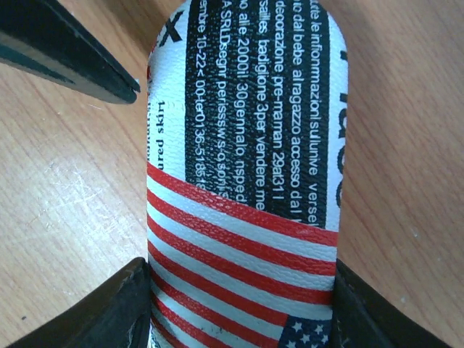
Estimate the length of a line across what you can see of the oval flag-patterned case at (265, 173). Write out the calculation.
True size ≈ 5.4 cm
Edges: (147, 173), (342, 173)
Size in pixels = 342 - 147 = 195 px
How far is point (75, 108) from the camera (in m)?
0.112
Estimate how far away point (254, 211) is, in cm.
7.1
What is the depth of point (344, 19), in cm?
10.0
